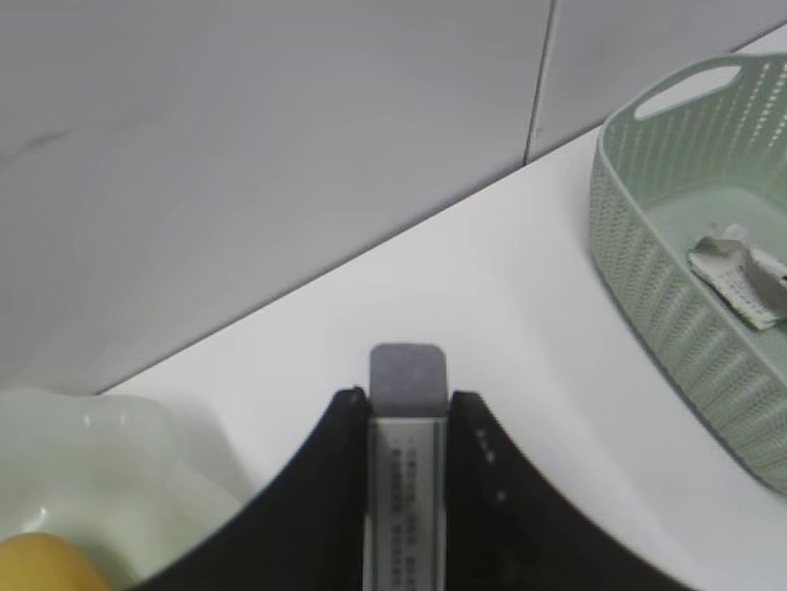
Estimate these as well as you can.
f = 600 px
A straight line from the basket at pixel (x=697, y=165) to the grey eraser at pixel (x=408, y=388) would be thirty-three centimetres long.
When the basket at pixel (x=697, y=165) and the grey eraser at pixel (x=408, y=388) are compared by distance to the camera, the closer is the grey eraser.
